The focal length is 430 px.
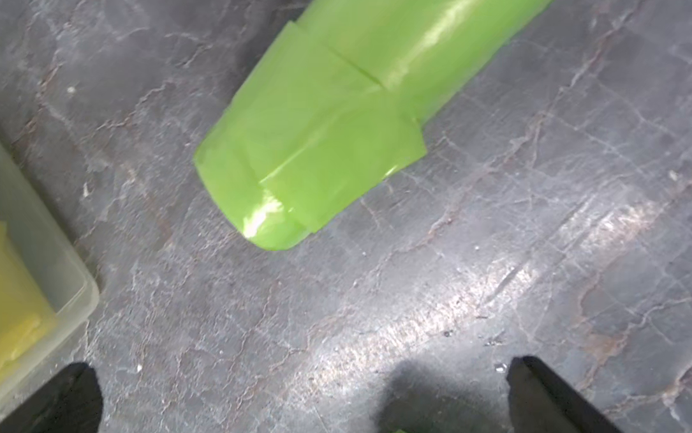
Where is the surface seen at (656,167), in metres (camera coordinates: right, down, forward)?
(0.103, -0.017, 0.156)

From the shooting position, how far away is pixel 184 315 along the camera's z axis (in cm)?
21.7

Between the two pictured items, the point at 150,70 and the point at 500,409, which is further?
the point at 500,409

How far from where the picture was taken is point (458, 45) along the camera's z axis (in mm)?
117

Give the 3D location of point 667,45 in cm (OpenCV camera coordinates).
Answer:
(10.2, -5.2, 14.3)

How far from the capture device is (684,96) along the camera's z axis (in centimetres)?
14.8

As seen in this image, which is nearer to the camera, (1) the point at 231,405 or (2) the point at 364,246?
(2) the point at 364,246

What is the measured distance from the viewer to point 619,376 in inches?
7.23

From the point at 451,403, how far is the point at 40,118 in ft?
0.759

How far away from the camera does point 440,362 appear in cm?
19.7

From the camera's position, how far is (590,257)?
0.560ft

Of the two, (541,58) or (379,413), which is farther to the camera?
(379,413)

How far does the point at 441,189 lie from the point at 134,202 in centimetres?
14.5

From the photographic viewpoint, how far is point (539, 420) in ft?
0.285

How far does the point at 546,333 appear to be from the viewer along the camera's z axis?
18.3 centimetres

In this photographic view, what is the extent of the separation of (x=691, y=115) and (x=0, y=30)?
0.290m

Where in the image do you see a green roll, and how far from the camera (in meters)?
(397,46), 0.116 meters

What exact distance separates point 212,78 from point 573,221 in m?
0.150
